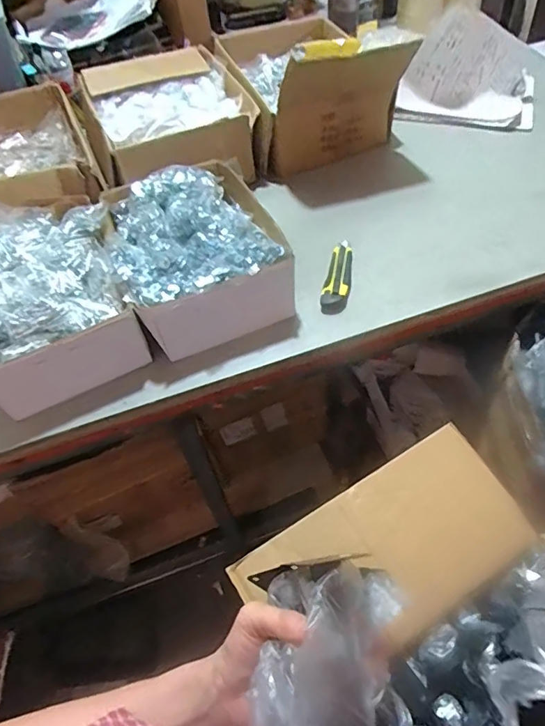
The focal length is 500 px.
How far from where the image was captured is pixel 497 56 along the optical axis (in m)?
1.04

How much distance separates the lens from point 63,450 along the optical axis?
715 millimetres

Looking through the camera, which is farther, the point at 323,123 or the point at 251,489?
the point at 251,489

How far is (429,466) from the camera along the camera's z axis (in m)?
0.52

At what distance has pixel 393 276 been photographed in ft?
2.73

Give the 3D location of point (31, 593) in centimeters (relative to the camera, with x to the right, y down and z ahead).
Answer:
(-55.4, 53.6, 115.1)

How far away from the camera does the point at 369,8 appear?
1.28 m

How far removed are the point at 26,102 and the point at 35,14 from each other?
291 mm

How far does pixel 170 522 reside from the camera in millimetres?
1219

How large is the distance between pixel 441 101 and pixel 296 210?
462 mm

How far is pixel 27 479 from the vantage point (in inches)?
36.23

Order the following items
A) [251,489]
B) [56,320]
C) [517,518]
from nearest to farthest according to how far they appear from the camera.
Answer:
[517,518]
[56,320]
[251,489]

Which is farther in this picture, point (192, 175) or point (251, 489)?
point (251, 489)

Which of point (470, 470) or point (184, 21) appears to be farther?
point (184, 21)

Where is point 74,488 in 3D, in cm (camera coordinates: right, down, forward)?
(-39.6, 25.7, 101.6)

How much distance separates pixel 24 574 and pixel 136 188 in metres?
0.89

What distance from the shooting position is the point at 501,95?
109.0 cm

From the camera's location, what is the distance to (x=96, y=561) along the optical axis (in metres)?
1.14

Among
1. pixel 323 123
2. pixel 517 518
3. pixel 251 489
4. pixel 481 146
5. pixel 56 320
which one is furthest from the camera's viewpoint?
pixel 251 489

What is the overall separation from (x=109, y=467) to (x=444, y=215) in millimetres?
802

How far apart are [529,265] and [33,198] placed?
0.80 m

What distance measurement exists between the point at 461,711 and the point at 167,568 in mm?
930

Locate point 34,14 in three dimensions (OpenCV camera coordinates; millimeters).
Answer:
(-492, -719, 1156)
